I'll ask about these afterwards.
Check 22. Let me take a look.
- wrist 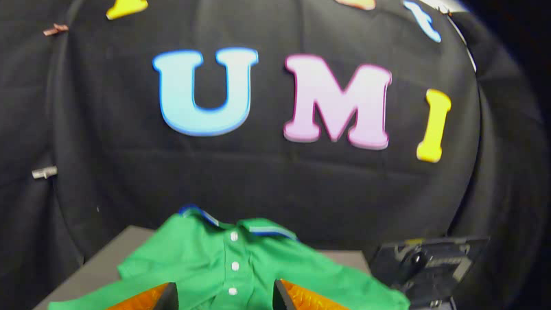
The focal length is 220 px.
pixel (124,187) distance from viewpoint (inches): 27
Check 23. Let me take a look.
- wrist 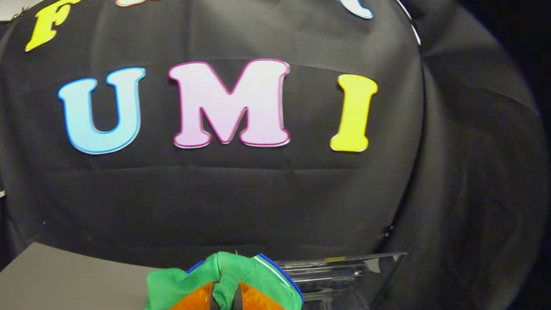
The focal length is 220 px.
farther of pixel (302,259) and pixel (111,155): pixel (302,259)
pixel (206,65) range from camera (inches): 24
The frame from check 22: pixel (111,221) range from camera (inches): 28
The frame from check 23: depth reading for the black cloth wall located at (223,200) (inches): 29
